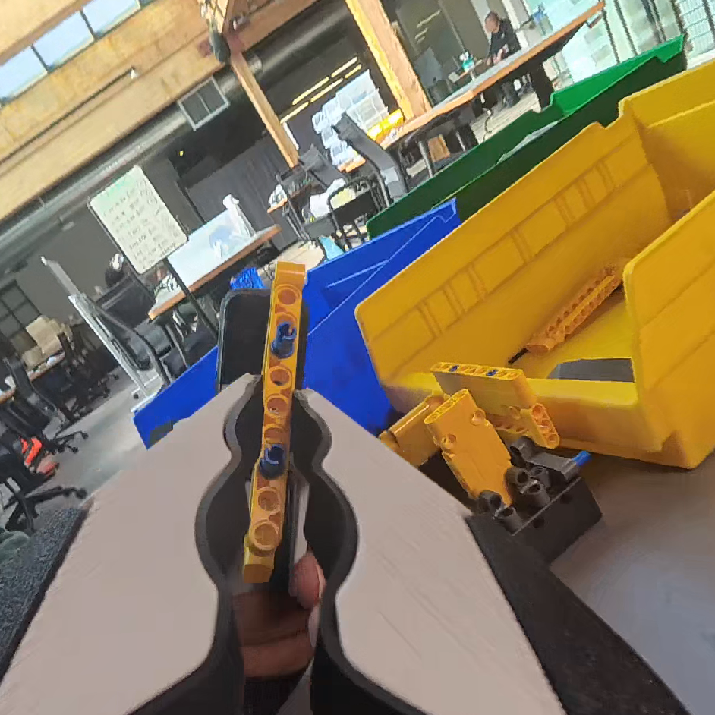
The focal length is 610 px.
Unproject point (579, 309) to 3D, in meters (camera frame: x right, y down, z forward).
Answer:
(0.148, -0.027, 0.455)

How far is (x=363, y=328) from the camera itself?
424mm

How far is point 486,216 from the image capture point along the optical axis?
471mm

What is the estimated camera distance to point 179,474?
9.8 cm

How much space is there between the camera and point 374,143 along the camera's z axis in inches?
140.60

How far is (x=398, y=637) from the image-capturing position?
0.07 meters

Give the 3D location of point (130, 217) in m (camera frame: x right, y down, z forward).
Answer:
(-0.840, -0.484, 2.230)

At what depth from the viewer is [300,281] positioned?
152 millimetres

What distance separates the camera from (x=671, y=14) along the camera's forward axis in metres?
5.17

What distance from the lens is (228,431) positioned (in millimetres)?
112

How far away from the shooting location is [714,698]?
0.19m
